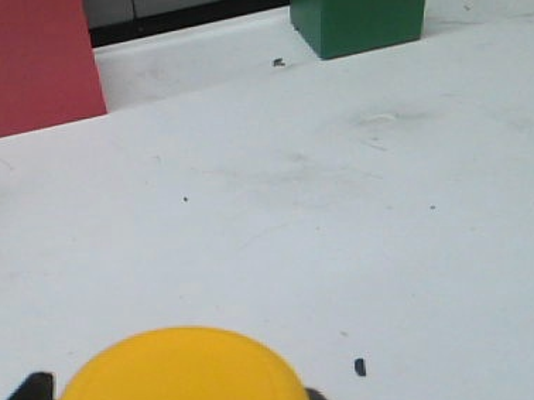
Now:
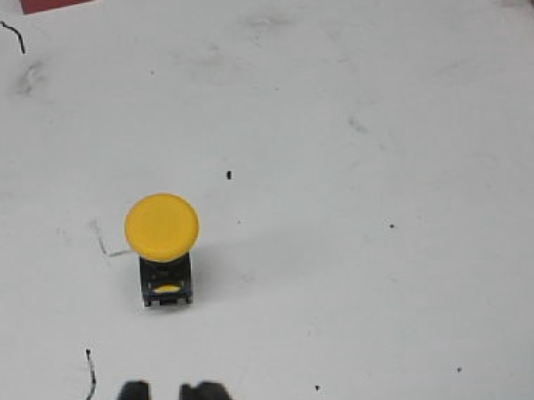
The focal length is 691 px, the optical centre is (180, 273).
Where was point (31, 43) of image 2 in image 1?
out of view
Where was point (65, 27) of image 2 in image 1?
[40, 152]
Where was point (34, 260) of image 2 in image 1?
out of view
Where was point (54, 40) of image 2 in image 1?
[18, 169]
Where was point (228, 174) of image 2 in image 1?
[357, 365]
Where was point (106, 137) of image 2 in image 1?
[89, 307]
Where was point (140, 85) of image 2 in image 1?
[162, 219]
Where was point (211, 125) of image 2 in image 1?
[305, 272]
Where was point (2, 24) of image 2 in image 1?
out of view
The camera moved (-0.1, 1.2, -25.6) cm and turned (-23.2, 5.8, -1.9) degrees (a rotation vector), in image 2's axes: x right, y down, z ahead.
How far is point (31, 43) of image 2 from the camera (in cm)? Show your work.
Same point in image 1: out of view, so can't triangulate
Depth ≈ 49.4 cm
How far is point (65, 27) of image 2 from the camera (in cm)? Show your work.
Same point in image 1: (40, 152)
Lens distortion: small
Without the rotation = (40, 152) rotated by (23.2, -5.8, 1.9) degrees = (-58, -195)
Disparity in y = -195 − 27 = -222 px
Pixels from centre = -195 − 273 = -468 px
Depth = (focal length × move down − pixels from centre × move ahead) / disparity = (691 × 1.2 − (-468) × (-25.6)) / (-222) = (829.2 − 11980.8) / (-222) = -11151.6 / (-222) = 50.2 cm
